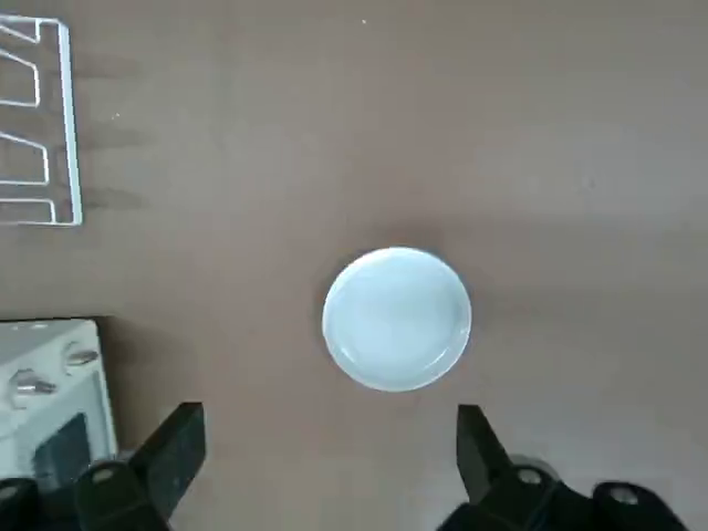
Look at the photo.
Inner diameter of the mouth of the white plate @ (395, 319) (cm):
17
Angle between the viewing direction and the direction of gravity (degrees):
10
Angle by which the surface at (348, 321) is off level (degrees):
3
